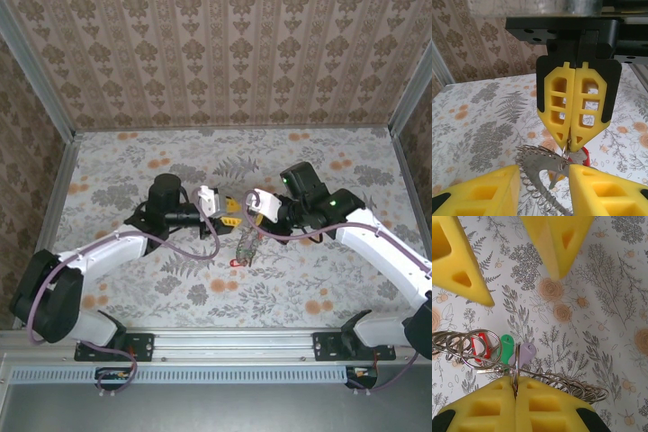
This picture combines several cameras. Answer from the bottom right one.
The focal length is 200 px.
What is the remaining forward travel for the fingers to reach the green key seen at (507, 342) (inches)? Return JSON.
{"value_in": 6.4}

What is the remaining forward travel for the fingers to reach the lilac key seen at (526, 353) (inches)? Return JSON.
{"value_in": 6.2}

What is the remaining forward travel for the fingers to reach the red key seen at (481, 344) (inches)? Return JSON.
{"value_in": 6.4}

